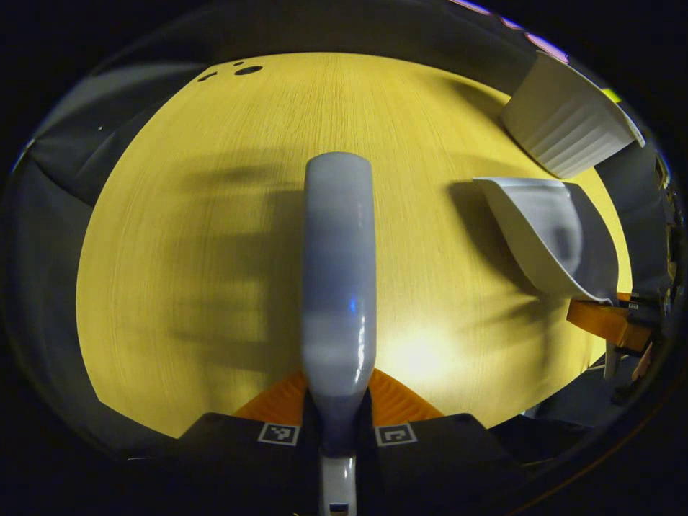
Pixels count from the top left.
does the spot at (255, 343) sit further than 0.3 m away from the lens
1: Yes
2: No

2

Is the separation between the spot at (180, 221) and the camera under 0.07 m?
1: No
2: Yes

1

At what distance from the camera does the spot at (162, 331) appear?
1: 0.09 m
2: 0.14 m

2

Are the camera and the spot at (190, 137) separated by more than 0.1 m?
1: Yes
2: No

1

